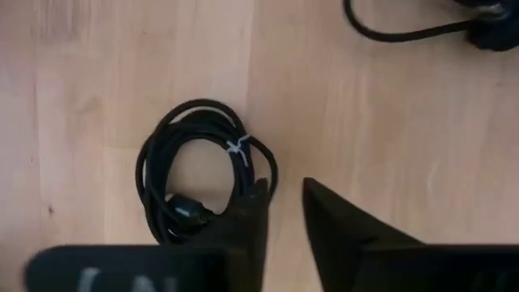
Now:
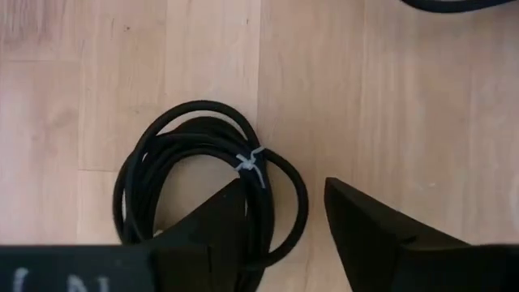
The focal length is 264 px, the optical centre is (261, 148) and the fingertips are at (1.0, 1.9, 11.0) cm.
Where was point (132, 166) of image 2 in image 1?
[151, 148]
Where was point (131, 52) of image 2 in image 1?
[147, 53]
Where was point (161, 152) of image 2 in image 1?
[171, 137]
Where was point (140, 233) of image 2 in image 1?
[159, 200]
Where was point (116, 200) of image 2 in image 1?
[138, 172]
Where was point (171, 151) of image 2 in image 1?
[178, 136]
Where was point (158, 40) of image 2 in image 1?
[169, 44]
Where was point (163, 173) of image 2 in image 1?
[172, 152]
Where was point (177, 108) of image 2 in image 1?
[184, 104]
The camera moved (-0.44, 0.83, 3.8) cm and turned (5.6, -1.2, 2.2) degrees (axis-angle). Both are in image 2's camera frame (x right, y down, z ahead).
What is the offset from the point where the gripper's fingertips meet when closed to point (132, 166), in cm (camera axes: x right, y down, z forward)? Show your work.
Match in image 1: (151, 148)
Lens distortion: small
Corrected for the turn = (151, 148) rotated by (-5.6, 1.2, -2.2) degrees = (157, 178)
Shift in x = 157 - 132 = 25 px
Pixels from centre = 157 - 261 = -104 px
Depth = (focal length × move right - pixels from centre × move ahead) / shift = (264 × (-0.44) - (-104) × 3.8) / 25 = (-116.16 - (-395.2)) / 25 = 279.04 / 25 = 11.2 cm
Right of the camera = (x - centre x) × depth / focal length = (132 - 261) × 11.2 / 264 = -5.5 cm
Down from the camera = (y - centre y) × depth / focal length = (166 - 148) × 11.2 / 264 = 0.8 cm
From the fingertips = (right, down, depth) - fingertips = (-5.5, 0.8, 11.2) - (1.0, 1.9, 11.0) = (-6.5, -1.1, 0.2) cm
Is that point where the fingertips would close? no
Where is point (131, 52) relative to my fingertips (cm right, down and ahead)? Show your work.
Match in image 1: (147, 53)
Lens distortion: small
Corrected for the turn = (147, 53) rotated by (-5.6, 1.2, -2.2) degrees = (154, 86)
Shift in y = 86 - 52 = 34 px
Pixels from centre = 86 - 148 = -62 px
Depth = (focal length × move down - pixels from centre × move ahead) / shift = (264 × 0.83 - (-62) × 3.8) / 34 = (219.12 - (-235.6)) / 34 = 454.72 / 34 = 13.4 cm
Right of the camera = (x - centre x) × depth / focal length = (131 - 261) × 13.4 / 264 = -6.6 cm
Down from the camera = (y - centre y) × depth / focal length = (52 - 148) × 13.4 / 264 = -4.9 cm
From the fingertips = (right, down, depth) - fingertips = (-6.6, -4.9, 13.4) - (1.0, 1.9, 11.0) = (-7.6, -6.8, 2.4) cm
Is that point where the fingertips would close? no
